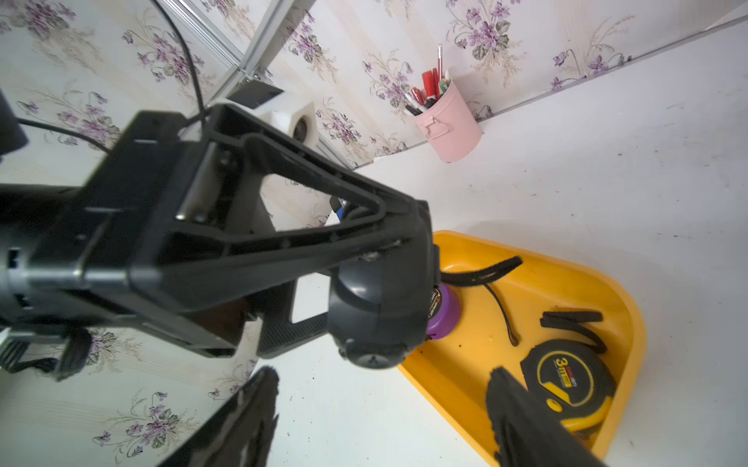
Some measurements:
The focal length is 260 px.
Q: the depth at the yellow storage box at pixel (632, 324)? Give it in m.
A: 0.184 meters
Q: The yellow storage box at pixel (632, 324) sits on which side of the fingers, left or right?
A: right
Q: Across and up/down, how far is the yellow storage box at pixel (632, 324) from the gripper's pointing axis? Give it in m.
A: right by 0.179 meters, then down by 0.049 meters
